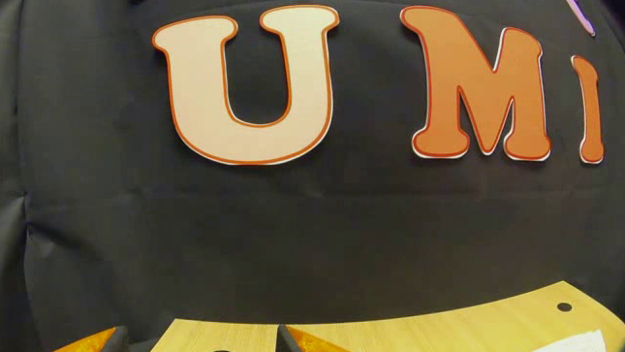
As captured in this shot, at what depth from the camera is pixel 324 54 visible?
0.51 m

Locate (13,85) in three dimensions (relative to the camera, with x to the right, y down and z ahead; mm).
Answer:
(-552, -227, 368)

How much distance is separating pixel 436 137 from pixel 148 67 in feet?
1.81

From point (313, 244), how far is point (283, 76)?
0.34 m

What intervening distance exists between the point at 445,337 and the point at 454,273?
0.15 m

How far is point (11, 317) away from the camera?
319 millimetres

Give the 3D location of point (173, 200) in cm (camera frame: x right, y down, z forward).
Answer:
(-25.2, 5.0, 52.4)

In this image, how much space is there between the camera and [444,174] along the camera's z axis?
0.55 meters

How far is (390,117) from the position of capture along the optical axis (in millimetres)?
530

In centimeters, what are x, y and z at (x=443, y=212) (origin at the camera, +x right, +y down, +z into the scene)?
(25.6, 7.1, 55.5)

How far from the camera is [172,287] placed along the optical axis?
533mm

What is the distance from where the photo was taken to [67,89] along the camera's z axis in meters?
0.43

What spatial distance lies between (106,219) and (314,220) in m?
0.40

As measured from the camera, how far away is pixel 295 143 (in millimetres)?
521

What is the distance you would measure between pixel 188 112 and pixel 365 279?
1.557 ft

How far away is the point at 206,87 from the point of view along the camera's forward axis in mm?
502

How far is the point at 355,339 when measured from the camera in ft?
1.64

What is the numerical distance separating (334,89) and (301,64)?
7.4 centimetres
